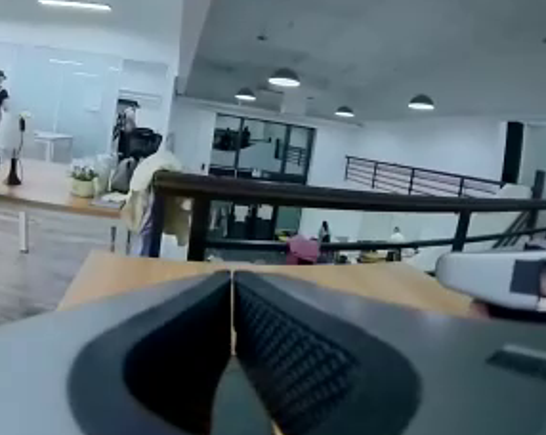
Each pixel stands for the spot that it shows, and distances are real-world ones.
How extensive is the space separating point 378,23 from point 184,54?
3.224 metres

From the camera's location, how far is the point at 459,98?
16.124 ft

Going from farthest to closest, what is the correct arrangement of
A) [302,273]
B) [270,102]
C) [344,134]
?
1. [344,134]
2. [270,102]
3. [302,273]

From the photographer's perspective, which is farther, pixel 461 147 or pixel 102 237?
pixel 461 147

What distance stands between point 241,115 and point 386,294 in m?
6.607

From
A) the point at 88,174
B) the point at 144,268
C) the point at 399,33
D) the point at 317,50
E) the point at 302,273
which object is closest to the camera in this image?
the point at 144,268

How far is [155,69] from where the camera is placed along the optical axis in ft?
14.408

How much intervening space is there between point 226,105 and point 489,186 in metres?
5.964

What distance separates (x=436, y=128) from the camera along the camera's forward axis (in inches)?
226.59

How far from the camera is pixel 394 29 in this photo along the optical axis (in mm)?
4001

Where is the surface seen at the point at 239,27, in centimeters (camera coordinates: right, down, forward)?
(-54.3, -347.8, 449.0)

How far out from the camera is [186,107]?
6.348 meters

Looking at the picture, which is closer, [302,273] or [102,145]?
[302,273]

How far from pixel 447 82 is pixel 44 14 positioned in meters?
7.988

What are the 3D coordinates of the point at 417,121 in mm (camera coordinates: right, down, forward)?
(3374, -2030, 6134)

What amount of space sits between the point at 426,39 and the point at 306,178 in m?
4.418

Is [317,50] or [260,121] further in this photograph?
[260,121]

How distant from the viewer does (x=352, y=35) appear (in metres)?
4.399

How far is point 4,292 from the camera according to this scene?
1.392m

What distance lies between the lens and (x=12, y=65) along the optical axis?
336.6 cm

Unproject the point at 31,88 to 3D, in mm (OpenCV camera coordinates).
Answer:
(-4291, -2042, 3645)

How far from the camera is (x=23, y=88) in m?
3.583

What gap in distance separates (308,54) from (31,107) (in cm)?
559.7
